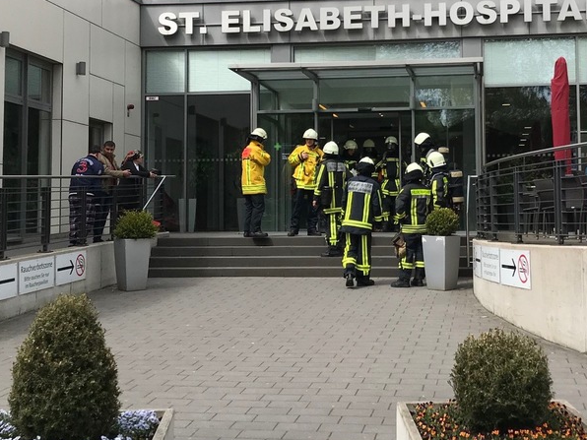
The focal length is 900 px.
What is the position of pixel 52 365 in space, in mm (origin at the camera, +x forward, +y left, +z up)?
(4685, 1204, -725)

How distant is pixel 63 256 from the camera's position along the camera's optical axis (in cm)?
1321

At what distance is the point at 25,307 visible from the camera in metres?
12.1

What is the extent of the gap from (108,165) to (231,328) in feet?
18.9

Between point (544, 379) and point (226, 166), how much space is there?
54.8 ft

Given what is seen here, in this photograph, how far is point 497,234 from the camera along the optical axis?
12470mm

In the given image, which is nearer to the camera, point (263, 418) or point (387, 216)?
point (263, 418)

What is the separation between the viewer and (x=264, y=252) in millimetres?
16528

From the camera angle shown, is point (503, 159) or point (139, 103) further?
point (139, 103)

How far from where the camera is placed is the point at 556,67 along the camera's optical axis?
12975 mm

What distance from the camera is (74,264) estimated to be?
44.4 ft

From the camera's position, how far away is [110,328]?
35.8 ft

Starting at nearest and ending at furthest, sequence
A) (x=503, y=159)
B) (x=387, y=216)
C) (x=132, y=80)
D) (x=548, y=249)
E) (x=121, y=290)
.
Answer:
(x=548, y=249) < (x=503, y=159) < (x=121, y=290) < (x=387, y=216) < (x=132, y=80)

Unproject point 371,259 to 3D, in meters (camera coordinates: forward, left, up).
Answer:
(15.27, -1.33, -0.66)

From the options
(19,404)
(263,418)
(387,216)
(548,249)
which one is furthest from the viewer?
(387,216)

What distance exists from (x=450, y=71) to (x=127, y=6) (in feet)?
24.5

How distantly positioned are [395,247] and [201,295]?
348cm

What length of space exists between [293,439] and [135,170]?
11.1 metres

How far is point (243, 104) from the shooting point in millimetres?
21124

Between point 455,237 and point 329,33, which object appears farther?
point 329,33

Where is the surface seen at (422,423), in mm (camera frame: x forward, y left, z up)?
(5143, -727, -1143)

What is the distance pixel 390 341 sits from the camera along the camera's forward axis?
977 centimetres

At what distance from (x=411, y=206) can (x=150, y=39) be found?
32.8 ft
